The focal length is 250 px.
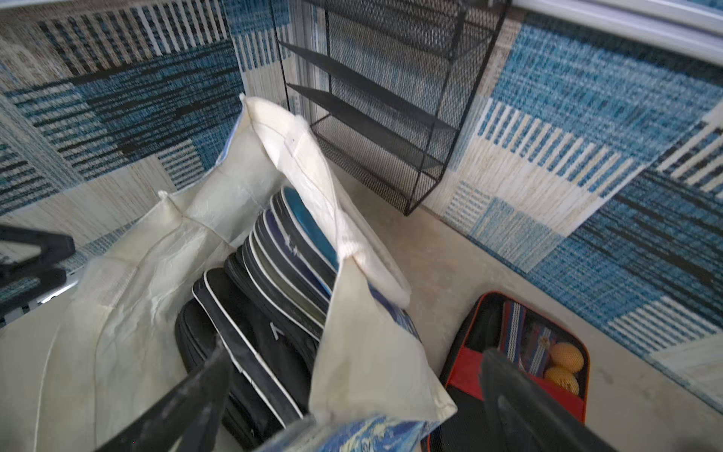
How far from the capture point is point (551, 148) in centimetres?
38.4

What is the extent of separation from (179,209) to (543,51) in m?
0.478

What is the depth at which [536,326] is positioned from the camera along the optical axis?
0.419 metres

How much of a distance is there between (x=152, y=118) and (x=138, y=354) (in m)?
0.394

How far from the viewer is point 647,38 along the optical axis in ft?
0.812

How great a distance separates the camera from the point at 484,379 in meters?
0.093

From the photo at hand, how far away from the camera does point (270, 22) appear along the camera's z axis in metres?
0.523

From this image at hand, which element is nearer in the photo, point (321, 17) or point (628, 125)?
point (628, 125)

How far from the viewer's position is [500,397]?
0.268 ft

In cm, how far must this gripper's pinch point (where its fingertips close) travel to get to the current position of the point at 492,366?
4.7

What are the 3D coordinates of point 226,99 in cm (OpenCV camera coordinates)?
(-27.8, -24.7, 54.0)

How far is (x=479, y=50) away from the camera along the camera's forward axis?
0.341 metres

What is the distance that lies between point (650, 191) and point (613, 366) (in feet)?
0.890

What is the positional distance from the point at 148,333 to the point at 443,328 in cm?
40.8

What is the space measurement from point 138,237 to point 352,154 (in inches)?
17.78

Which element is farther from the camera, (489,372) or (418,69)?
(418,69)

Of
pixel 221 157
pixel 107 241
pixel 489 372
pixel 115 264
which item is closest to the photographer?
pixel 489 372

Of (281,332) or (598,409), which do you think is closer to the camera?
(281,332)

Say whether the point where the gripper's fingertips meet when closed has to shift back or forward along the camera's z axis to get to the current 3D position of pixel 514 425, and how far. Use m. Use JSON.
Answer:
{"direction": "back", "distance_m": 0.020}

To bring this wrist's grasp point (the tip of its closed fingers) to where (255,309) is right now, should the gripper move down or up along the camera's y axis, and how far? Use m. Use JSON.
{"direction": "down", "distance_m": 0.045}

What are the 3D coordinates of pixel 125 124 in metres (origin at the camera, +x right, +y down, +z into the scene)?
(-0.398, -0.159, 0.436)

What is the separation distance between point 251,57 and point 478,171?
1.675ft

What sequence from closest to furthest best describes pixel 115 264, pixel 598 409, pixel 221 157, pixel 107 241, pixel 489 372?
pixel 489 372, pixel 115 264, pixel 221 157, pixel 598 409, pixel 107 241

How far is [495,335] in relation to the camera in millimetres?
410

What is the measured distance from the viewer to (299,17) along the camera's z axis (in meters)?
0.544

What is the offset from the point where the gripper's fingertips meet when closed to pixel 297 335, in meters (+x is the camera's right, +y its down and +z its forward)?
(-0.066, 0.063, 0.185)

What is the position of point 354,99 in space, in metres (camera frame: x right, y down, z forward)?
(-0.007, -0.261, 0.573)
